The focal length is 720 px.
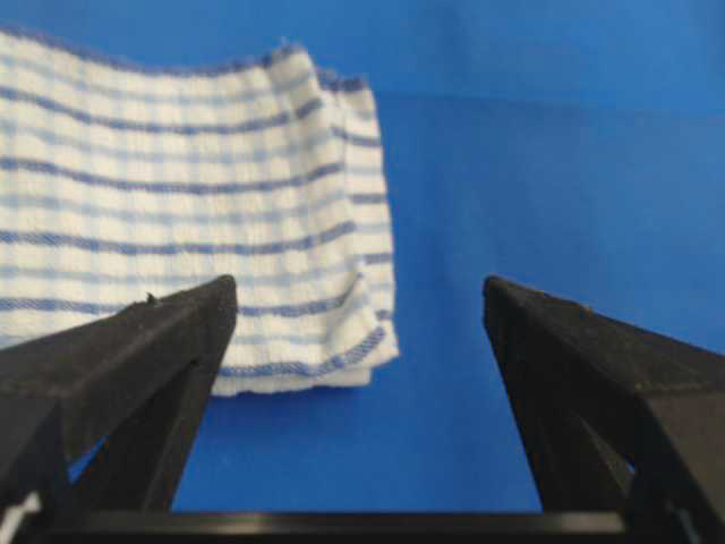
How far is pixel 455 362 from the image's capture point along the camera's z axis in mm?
272

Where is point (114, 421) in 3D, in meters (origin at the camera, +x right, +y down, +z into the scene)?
(-0.034, 0.022, 0.105)

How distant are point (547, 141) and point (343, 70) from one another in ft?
0.315

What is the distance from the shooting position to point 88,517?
9.9 cm

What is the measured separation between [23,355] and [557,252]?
0.772 ft

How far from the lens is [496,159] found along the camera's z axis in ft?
1.028

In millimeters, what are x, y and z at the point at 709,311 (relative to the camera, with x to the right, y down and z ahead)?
(149, 18, 297)

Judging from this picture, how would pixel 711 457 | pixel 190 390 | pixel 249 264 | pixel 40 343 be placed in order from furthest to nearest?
1. pixel 249 264
2. pixel 190 390
3. pixel 40 343
4. pixel 711 457

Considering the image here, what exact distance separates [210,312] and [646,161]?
248mm

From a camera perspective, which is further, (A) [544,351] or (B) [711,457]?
(A) [544,351]

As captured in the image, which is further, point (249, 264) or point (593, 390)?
point (249, 264)

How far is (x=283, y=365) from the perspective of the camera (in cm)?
24.2

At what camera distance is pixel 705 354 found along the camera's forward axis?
10.6 cm

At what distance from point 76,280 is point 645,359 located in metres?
0.197

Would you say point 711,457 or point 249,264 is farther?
point 249,264

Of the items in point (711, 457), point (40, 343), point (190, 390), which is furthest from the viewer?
point (190, 390)

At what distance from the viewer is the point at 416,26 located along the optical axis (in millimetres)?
337

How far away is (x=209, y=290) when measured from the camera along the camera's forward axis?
14.8cm

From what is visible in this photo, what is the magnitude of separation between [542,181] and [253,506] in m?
0.179

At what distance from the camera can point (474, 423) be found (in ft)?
0.865

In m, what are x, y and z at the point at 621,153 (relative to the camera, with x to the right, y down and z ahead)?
(0.123, -0.052, 0.325)

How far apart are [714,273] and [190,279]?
21.7 cm

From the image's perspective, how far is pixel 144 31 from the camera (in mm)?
312
